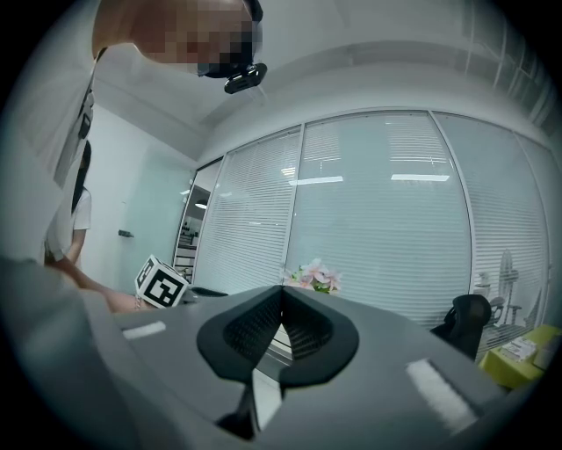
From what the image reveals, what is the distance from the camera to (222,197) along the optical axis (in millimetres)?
1400

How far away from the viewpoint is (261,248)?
93.7 cm

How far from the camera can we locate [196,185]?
217.4cm

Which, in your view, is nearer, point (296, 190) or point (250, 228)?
point (296, 190)

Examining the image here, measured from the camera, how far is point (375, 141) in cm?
68.7

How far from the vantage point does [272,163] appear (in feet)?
3.672

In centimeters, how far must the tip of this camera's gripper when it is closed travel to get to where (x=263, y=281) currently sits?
83.2

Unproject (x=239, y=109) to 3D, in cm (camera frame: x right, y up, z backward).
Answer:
(-79.3, 211.3, -197.7)

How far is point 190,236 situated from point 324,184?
95.41 inches

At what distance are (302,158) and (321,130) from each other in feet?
1.020

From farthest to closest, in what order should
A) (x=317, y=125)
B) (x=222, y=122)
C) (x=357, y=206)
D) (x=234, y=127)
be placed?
(x=222, y=122) → (x=234, y=127) → (x=317, y=125) → (x=357, y=206)

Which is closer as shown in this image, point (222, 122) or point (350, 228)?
point (350, 228)

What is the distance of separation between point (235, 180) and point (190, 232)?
156.0 centimetres

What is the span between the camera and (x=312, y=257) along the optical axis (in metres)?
0.727

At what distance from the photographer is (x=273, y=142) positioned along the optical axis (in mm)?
1212

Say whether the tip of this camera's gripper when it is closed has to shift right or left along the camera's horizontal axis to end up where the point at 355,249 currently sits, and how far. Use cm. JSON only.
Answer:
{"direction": "right", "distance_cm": 38.3}

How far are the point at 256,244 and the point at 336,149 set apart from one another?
0.892 m

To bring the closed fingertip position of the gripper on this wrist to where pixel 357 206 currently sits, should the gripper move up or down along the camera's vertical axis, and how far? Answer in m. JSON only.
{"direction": "up", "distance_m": 0.143}

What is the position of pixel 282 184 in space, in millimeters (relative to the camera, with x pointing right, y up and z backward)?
(5, 293, -992)

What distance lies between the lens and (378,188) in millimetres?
629

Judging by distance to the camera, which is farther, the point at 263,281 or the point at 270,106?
the point at 270,106

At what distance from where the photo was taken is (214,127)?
7.791 ft

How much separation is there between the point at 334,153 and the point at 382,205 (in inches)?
18.84

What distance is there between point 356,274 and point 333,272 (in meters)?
0.357

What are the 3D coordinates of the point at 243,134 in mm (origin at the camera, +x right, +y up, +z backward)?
(-512, 1189, -1558)

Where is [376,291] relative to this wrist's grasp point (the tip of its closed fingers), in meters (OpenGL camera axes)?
(0.460, -0.277, -0.408)

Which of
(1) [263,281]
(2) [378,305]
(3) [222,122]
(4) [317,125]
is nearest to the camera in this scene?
(2) [378,305]
